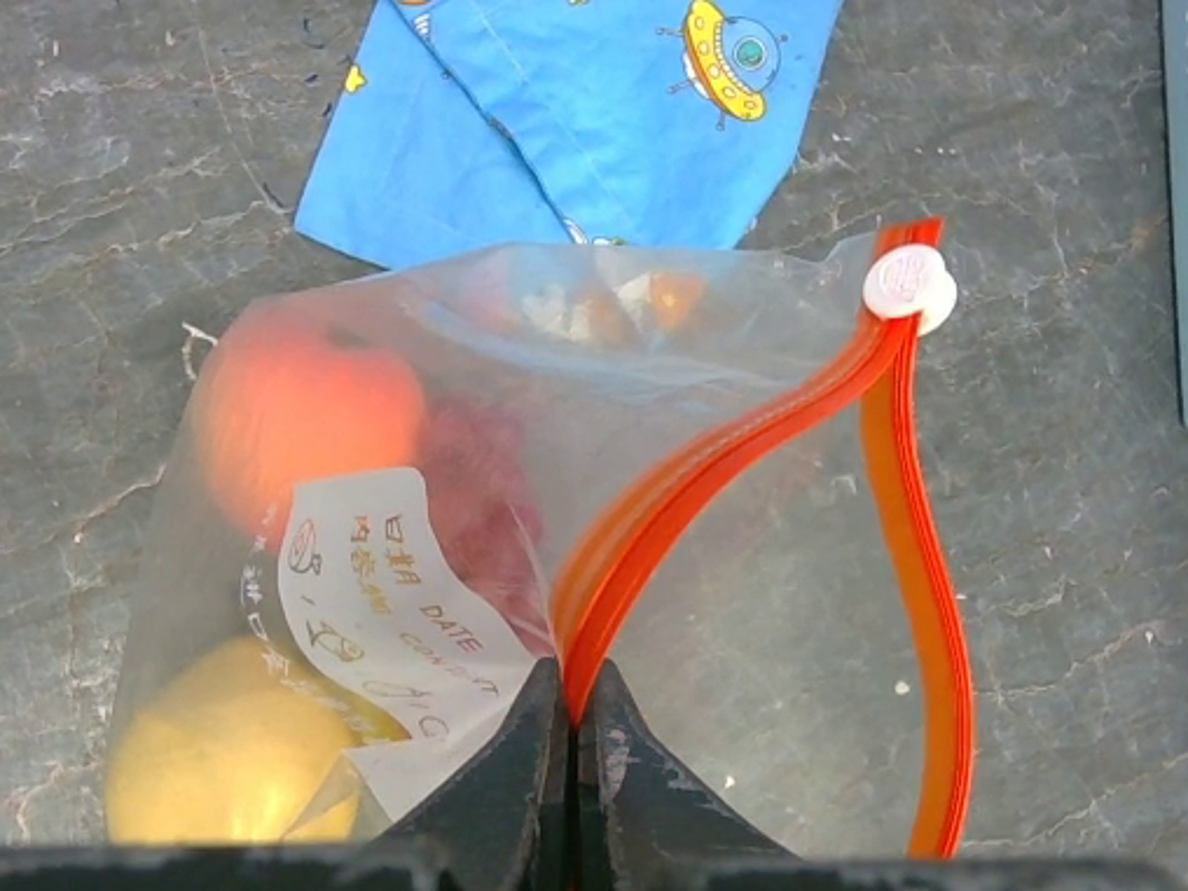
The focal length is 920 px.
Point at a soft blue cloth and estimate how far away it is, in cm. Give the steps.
Position in the image: (494, 122)
Edges: (328, 133), (800, 133)
Apparent size = 800 - 328 = 472 px
Physical size ≈ 20.1 cm
Distance from the camera = focal length · physical size / apparent size = 920 · 20.1 / 472 = 39.2 cm
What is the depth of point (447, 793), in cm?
9.1
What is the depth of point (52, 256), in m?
0.324
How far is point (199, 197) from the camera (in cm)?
34.1
